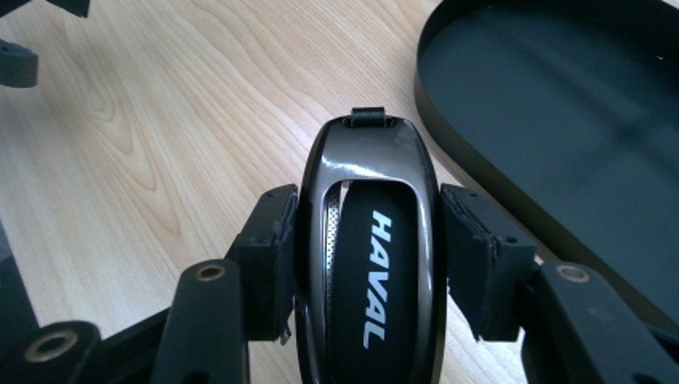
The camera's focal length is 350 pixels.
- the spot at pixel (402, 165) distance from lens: 9.3cm
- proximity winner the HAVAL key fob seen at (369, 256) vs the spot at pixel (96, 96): the HAVAL key fob seen at (369, 256)
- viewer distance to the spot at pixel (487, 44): 25.0cm
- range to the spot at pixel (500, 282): 7.1cm
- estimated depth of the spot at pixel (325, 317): 8.6cm
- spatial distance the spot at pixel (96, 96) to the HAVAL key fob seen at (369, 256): 28.9cm
